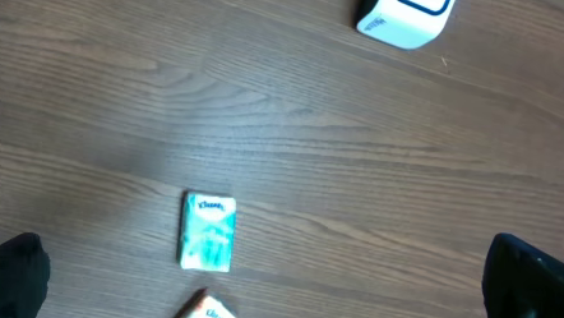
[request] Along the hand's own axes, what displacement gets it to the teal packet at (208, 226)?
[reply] Left by 0.040 meters, down by 0.216 meters, forward by 0.253 meters
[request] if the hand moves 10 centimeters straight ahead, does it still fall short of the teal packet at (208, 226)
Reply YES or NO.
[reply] YES
